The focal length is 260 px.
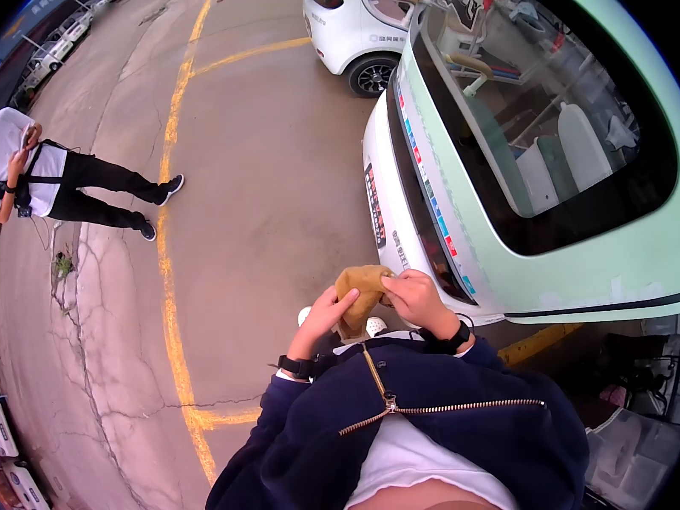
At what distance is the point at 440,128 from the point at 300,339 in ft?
1.66

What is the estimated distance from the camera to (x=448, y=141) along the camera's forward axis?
1.532ft

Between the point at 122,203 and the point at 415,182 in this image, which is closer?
the point at 415,182

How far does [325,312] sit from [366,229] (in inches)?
47.05

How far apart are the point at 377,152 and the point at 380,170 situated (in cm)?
7.5

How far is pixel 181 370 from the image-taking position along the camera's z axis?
51.75 inches

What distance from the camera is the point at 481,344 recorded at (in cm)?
38.7

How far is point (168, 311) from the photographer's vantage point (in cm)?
136.5

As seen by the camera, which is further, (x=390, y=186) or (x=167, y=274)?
(x=167, y=274)

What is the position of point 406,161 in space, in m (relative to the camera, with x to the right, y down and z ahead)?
(0.188, -0.262, 0.683)

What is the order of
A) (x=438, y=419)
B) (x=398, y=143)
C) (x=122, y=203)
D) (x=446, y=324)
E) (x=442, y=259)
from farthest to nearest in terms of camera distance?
1. (x=122, y=203)
2. (x=398, y=143)
3. (x=442, y=259)
4. (x=446, y=324)
5. (x=438, y=419)

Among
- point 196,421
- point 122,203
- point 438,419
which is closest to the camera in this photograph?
point 438,419

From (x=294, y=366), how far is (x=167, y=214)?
159.8cm

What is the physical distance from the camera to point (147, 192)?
1315 millimetres

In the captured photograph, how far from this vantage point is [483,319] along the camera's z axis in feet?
2.73

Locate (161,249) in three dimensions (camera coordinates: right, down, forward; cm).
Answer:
(-118.4, -6.0, 145.2)

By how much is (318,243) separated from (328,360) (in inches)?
39.88

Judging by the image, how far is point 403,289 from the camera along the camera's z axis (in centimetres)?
38.8

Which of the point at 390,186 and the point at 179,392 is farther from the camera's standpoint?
the point at 179,392

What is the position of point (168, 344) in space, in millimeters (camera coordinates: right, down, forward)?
(-1091, 557, 1333)

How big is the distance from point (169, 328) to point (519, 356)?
2.28 m

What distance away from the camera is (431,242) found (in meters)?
0.66

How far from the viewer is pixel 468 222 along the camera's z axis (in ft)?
1.60
